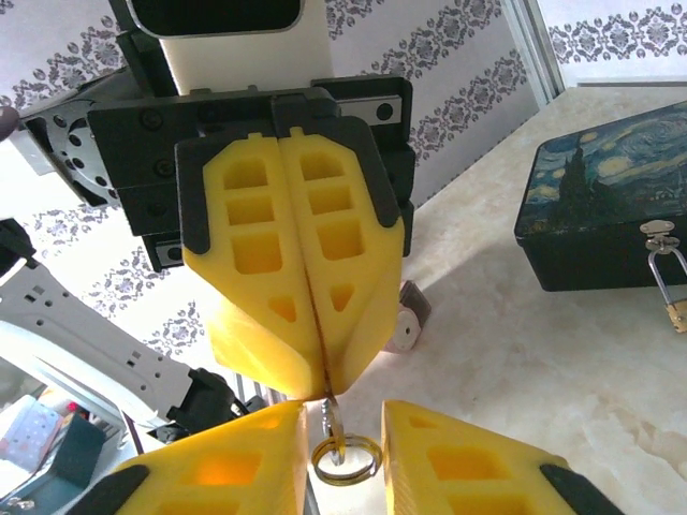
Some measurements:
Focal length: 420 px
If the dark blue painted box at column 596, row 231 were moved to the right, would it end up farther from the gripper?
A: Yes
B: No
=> A: Yes
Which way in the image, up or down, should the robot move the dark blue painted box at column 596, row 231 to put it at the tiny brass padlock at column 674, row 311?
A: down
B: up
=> A: down
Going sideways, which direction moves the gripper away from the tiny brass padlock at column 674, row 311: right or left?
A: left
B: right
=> A: left
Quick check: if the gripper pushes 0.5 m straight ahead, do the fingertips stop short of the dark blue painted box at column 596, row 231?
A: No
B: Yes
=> A: No
